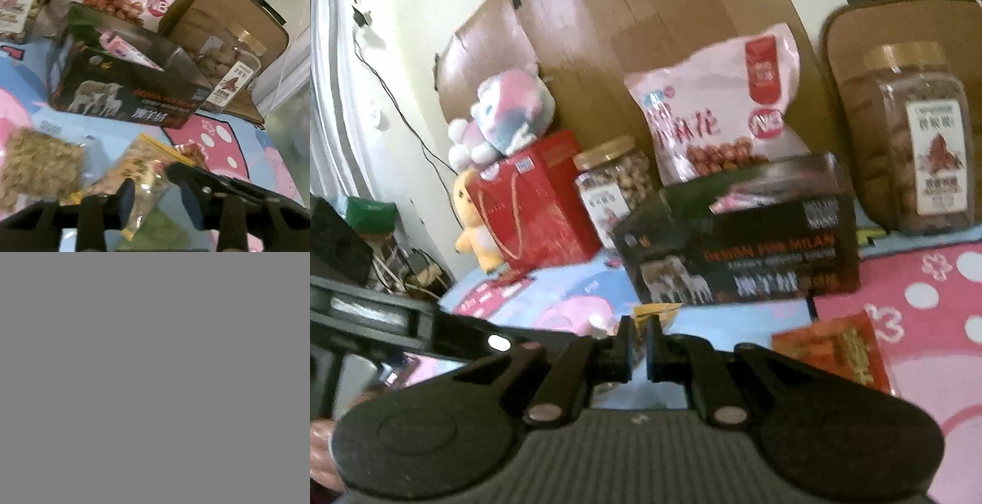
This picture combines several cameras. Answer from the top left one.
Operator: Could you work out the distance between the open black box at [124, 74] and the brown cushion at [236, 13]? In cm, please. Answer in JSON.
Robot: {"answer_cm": 37.1}
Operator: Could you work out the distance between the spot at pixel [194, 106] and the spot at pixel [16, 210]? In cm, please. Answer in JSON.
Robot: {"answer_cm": 25.3}
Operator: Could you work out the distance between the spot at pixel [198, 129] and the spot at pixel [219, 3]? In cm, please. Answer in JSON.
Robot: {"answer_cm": 27.5}
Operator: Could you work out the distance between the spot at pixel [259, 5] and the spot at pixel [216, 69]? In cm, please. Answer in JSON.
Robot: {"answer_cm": 23.9}
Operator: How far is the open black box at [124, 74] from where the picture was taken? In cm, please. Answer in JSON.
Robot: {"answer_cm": 23.9}
